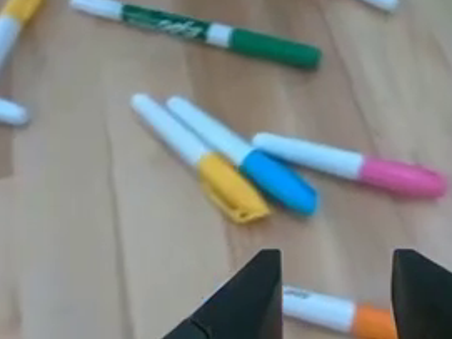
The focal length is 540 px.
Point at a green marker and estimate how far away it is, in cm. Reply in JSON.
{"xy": [259, 45], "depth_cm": 27.2}
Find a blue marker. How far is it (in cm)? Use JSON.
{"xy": [281, 182], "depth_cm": 23.5}
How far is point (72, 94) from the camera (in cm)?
26.6
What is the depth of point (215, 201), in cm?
23.8
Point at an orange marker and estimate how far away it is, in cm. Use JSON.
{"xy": [362, 321], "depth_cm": 20.8}
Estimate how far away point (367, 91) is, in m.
0.271
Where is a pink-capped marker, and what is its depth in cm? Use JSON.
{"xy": [407, 179], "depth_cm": 23.7}
